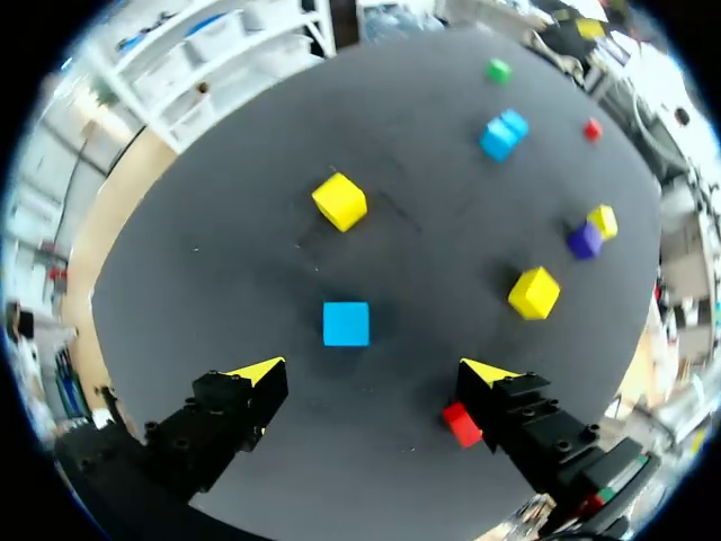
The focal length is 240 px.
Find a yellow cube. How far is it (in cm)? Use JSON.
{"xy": [339, 197], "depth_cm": 17.5}
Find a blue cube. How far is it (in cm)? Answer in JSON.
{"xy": [346, 320], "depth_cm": 15.7}
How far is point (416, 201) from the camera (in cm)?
20.4
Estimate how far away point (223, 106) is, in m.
0.24
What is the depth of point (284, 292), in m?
0.19
